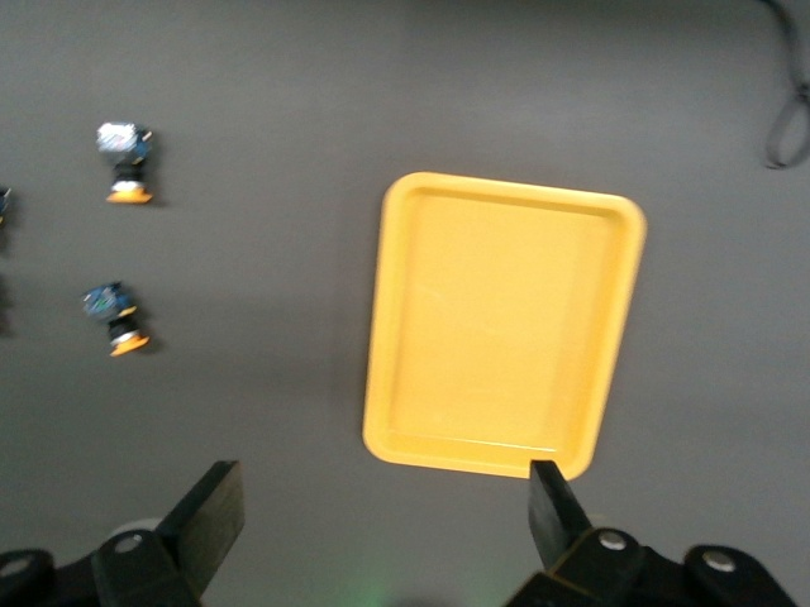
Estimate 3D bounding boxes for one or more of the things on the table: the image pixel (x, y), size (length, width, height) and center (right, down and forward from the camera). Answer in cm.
- small toy figure: [125, 146]; [7.6, 4.6, 2.8]; [-28.9, -14.8, 51.8] cm
- small toy figure: [109, 304]; [7.9, 4.4, 3.0]; [-32.8, 1.5, 56.2] cm

